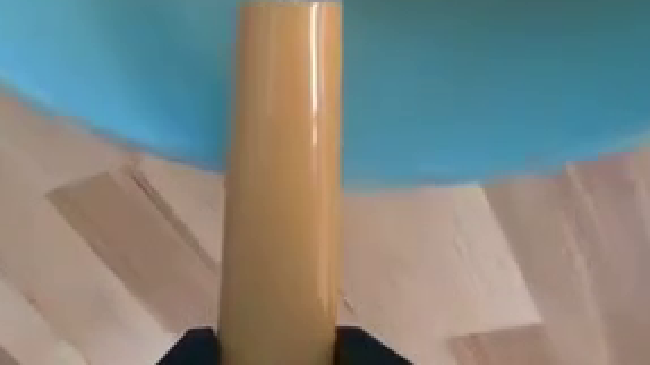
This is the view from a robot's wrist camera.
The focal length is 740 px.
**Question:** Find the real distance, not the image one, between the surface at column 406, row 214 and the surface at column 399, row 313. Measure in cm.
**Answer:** About 4.5 cm.

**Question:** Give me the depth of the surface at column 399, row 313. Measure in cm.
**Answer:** About 24.6 cm.

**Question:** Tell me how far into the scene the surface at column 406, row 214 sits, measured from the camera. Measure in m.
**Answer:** About 0.216 m.

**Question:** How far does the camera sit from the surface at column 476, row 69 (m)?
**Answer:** About 0.159 m.

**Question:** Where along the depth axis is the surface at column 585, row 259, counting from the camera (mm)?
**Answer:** About 219 mm.

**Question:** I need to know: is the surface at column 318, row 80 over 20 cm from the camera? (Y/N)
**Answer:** N.

